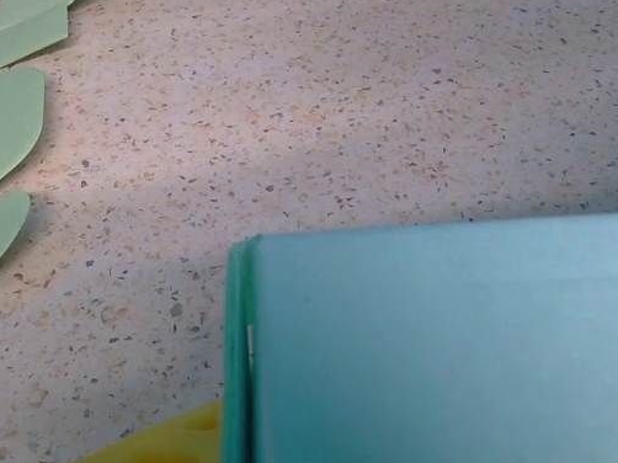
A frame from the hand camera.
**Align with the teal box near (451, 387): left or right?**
right

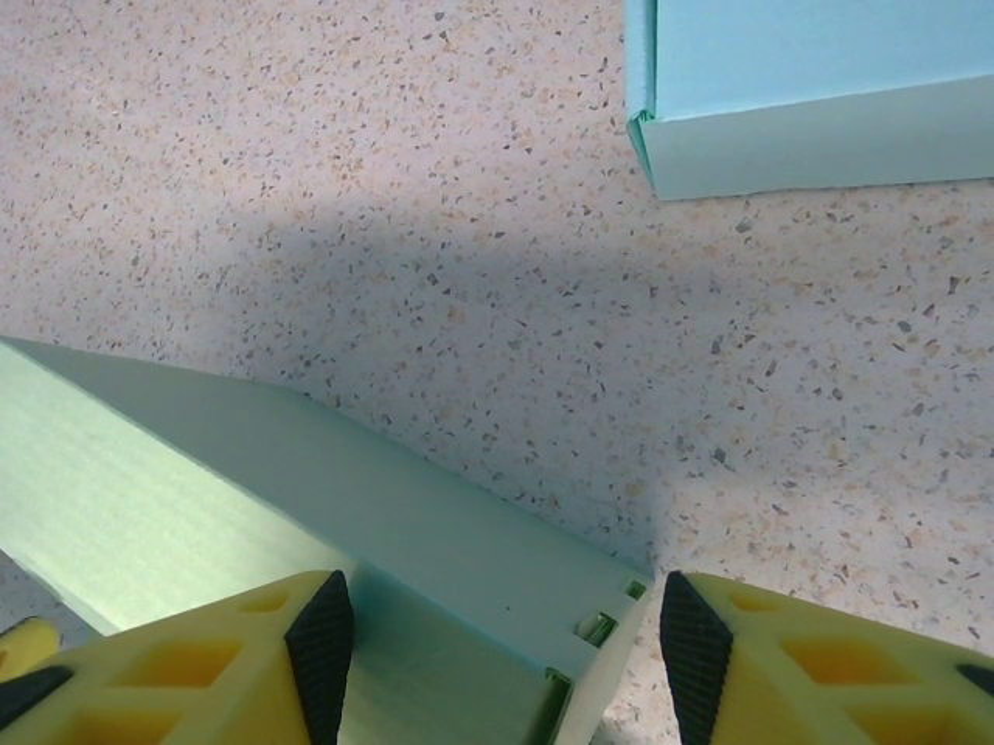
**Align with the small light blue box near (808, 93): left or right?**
right

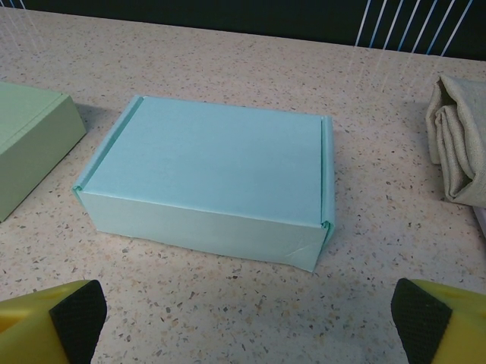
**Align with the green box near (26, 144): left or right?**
left

